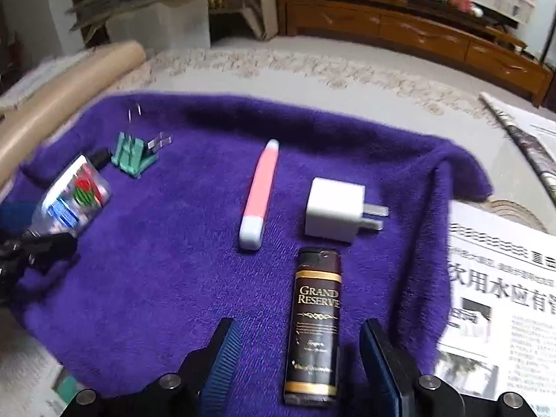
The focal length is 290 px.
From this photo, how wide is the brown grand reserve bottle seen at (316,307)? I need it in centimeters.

2 centimeters.

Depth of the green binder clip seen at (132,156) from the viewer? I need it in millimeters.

198 millimeters.

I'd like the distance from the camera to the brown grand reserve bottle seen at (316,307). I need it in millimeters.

135 millimeters.

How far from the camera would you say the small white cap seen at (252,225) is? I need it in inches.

6 inches.

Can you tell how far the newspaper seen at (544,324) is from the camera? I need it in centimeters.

14 centimeters.

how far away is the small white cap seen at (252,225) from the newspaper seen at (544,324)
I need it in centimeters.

19 centimeters.

